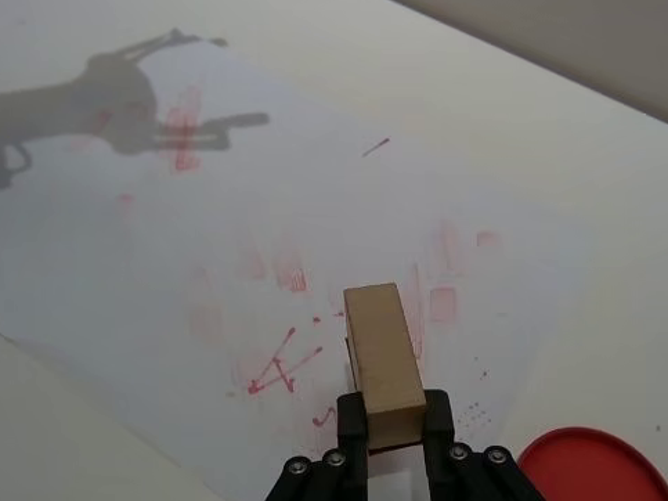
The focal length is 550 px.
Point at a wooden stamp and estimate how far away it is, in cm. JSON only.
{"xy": [383, 352], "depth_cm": 16.7}
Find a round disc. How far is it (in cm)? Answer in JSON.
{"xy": [609, 497], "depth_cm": 20.1}
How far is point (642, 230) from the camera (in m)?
0.293
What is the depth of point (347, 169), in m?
0.293
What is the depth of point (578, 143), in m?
0.327
